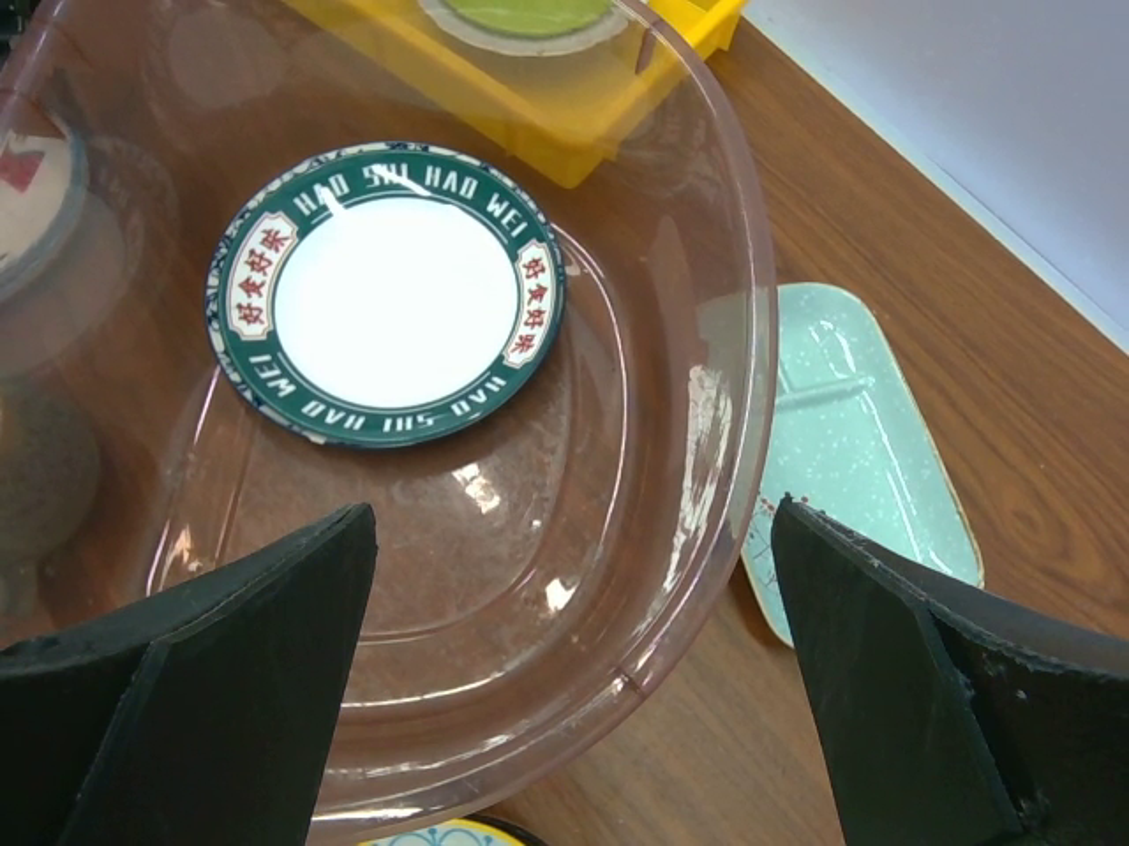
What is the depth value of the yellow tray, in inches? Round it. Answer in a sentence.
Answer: The yellow tray lies at roughly 16 inches from the camera.
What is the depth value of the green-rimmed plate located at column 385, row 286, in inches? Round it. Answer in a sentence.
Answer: The green-rimmed plate located at column 385, row 286 lies at roughly 17 inches from the camera.
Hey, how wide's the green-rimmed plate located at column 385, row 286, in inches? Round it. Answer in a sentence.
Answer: The green-rimmed plate located at column 385, row 286 measures 8 inches across.
